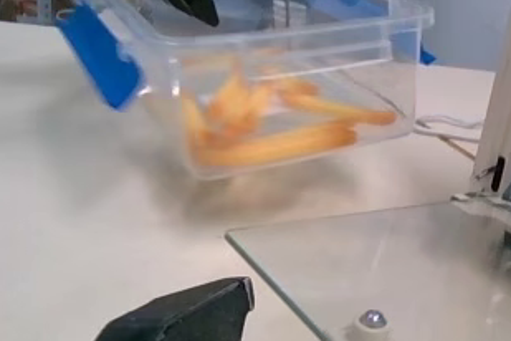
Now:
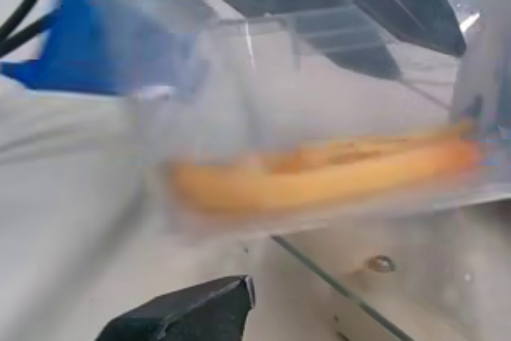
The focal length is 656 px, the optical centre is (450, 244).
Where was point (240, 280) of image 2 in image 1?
on the gripper
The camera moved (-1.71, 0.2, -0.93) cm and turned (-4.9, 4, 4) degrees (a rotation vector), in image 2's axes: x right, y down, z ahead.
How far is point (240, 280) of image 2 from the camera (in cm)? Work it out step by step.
Match in image 1: it moves with the camera, so can't triangulate
Depth ~ 9.7 cm
